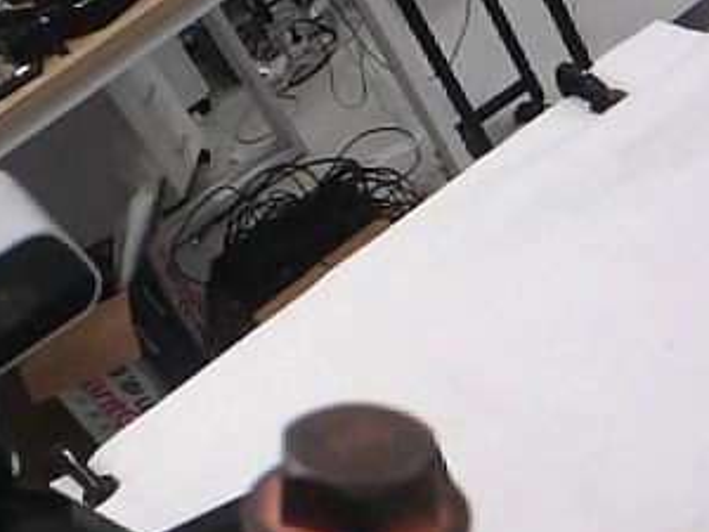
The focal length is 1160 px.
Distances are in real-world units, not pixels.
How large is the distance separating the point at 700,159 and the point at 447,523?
1.855 ft

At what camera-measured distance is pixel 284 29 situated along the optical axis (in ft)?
11.673

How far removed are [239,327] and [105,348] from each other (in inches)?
9.75

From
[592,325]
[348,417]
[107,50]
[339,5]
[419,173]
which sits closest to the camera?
[348,417]

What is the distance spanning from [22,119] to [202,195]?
144.0 cm

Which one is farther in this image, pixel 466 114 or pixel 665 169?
pixel 466 114

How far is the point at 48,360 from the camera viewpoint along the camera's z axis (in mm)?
1952

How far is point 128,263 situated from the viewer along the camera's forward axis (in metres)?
1.928

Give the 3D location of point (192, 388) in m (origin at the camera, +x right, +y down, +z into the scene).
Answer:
(-0.101, 0.077, 0.721)

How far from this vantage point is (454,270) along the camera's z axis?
669 mm

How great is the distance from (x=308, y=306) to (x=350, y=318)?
5.0cm

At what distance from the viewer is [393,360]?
0.627 m

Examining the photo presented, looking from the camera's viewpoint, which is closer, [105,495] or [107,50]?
[105,495]

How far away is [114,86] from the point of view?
2870 millimetres

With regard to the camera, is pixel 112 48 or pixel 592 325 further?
pixel 112 48

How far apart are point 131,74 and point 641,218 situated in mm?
2584

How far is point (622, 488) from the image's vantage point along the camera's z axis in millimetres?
466

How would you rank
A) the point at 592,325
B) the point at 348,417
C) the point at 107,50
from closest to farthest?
1. the point at 348,417
2. the point at 592,325
3. the point at 107,50

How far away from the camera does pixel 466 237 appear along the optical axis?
69.2cm

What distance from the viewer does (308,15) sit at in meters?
3.574

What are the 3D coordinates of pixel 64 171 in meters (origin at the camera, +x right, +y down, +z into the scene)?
(-0.721, -0.234, 2.907)

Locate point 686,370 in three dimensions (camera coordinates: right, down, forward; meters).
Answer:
(0.145, 0.045, 0.504)

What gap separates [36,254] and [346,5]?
331.5cm
